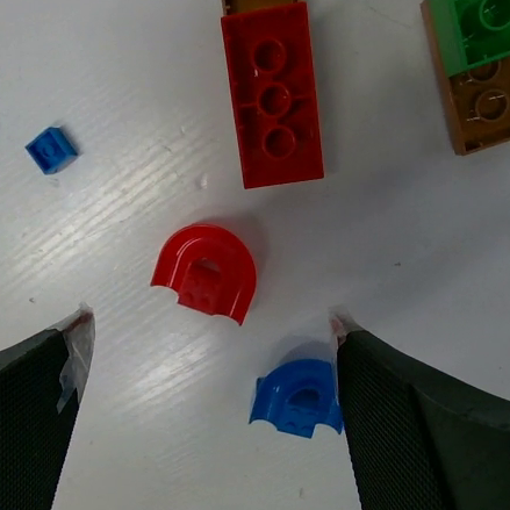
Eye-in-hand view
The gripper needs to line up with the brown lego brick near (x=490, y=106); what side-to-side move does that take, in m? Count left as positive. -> -0.114
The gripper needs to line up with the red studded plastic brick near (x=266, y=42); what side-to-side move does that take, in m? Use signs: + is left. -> -0.019
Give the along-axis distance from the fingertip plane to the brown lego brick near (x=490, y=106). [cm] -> 9.0
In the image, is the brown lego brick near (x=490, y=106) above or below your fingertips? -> above
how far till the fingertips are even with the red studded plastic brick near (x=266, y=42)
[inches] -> 3.5
